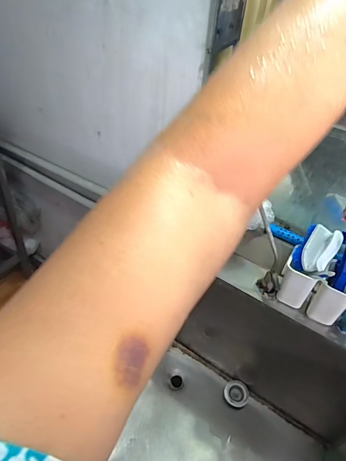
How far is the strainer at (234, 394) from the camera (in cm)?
95.5
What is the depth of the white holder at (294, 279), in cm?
70.0
